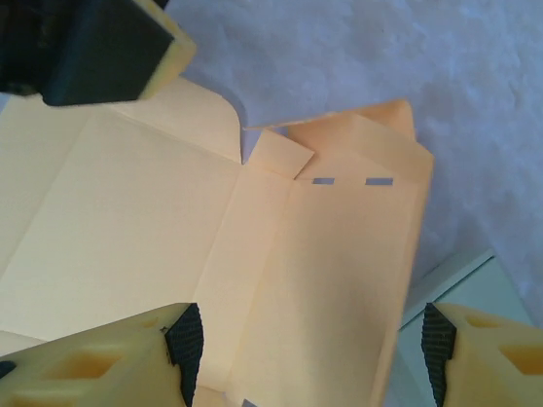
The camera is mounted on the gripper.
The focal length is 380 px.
Input: Are my finger tips less than 4 inches off from the paper box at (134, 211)?
(A) Yes (B) No
Output: B
